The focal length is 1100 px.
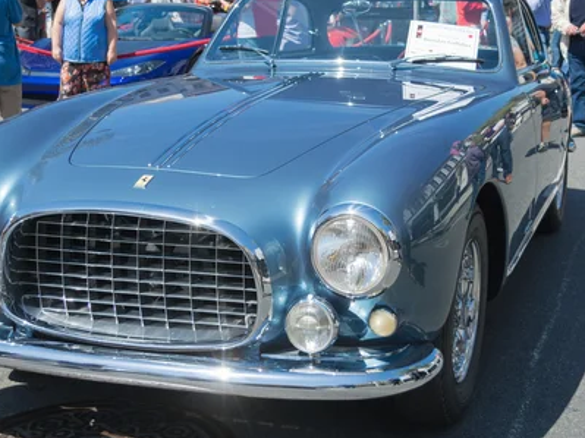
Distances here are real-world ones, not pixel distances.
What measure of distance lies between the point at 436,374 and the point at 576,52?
28.2 feet

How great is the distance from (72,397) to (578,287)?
9.45ft

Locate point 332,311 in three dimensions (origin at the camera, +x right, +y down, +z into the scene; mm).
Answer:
(118, 276, 3283)

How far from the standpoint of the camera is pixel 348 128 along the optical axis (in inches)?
155

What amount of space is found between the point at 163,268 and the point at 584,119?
9036mm

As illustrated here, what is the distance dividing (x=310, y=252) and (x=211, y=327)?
15.8 inches

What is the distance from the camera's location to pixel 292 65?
17.0ft

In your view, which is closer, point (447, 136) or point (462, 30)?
point (447, 136)

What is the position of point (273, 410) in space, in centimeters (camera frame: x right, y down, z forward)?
(-7, 71, 404)

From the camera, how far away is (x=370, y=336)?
131 inches

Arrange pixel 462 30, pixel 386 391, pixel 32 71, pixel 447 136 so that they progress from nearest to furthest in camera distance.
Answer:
pixel 386 391, pixel 447 136, pixel 462 30, pixel 32 71

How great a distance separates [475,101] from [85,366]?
6.58 ft

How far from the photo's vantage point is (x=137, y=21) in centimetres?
1356

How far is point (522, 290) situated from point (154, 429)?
2.53 m

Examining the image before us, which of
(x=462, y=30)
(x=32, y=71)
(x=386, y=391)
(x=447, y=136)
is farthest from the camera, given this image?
(x=32, y=71)

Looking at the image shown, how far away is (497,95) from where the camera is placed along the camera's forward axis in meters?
4.69

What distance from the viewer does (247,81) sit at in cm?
489

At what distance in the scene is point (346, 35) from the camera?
5239mm

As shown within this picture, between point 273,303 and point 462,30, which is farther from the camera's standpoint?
point 462,30

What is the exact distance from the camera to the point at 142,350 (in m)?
3.42

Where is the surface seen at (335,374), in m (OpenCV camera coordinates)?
(0.12, 0.45, 3.22)

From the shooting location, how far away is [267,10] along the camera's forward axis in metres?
5.44

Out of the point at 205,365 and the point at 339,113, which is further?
the point at 339,113
